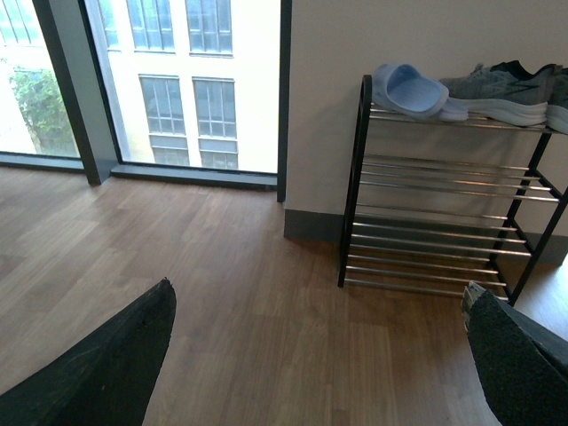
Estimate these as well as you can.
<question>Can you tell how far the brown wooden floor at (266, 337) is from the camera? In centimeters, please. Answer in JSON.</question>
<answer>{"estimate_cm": 83.0}</answer>
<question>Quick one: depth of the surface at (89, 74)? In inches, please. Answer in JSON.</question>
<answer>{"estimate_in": 54.6}</answer>
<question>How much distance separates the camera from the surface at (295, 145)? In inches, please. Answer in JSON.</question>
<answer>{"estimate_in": 41.1}</answer>
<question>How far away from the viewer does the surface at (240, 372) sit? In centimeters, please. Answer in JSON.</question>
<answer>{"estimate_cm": 75.7}</answer>
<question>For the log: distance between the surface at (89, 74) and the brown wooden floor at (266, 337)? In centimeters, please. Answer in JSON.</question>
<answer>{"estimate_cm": 124.5}</answer>
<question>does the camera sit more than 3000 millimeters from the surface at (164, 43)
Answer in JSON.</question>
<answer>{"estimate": false}</answer>
